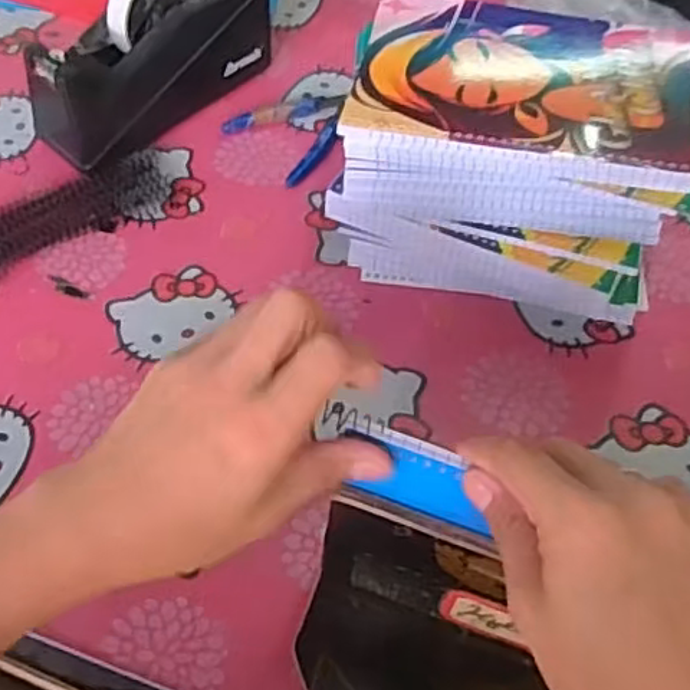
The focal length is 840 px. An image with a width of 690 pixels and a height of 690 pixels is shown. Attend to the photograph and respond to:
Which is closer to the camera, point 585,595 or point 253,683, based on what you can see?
point 585,595

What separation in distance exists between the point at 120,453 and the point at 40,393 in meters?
0.235

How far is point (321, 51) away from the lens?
2.459 ft

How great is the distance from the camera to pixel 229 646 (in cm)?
45.6

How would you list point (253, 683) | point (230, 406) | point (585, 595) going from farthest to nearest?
point (253, 683), point (230, 406), point (585, 595)

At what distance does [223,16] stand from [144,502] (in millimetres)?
472

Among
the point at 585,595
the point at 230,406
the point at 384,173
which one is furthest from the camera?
the point at 384,173

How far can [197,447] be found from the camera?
0.318 metres

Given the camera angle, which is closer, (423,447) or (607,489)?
(607,489)

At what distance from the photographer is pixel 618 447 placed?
1.761ft

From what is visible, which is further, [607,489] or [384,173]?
[384,173]

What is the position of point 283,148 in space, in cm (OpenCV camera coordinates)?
(-5.1, -16.0, 67.6)

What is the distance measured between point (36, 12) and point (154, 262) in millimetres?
353

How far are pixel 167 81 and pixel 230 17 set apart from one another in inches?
2.91

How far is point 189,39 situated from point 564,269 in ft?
1.118

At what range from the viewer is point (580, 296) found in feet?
1.815

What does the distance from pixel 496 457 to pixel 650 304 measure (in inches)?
12.50

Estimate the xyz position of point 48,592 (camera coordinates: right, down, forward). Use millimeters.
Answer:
(-116, 96, 319)

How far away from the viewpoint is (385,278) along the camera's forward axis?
60.9cm

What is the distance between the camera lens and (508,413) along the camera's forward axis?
21.61 inches

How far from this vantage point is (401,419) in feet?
1.777

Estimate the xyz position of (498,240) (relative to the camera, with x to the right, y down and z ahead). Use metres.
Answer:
(0.099, -0.069, 0.563)

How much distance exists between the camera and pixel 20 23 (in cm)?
76.7
